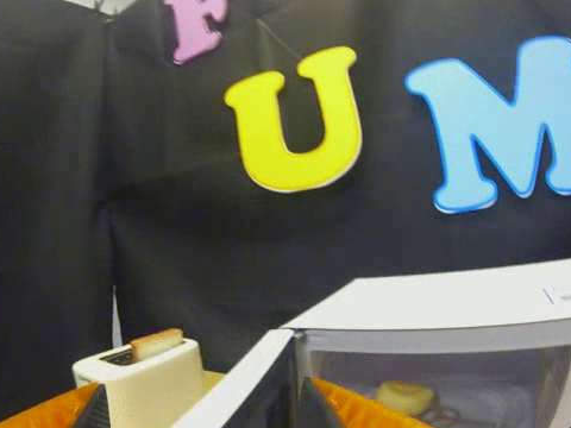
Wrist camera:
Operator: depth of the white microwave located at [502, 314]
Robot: Around 0.296 metres.
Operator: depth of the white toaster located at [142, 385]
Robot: Around 0.490 metres.
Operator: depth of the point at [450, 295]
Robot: Around 0.402 metres.
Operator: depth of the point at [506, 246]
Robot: Around 0.557 metres.
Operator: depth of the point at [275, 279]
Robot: Around 0.770 metres.
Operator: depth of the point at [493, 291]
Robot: Around 0.378 metres.
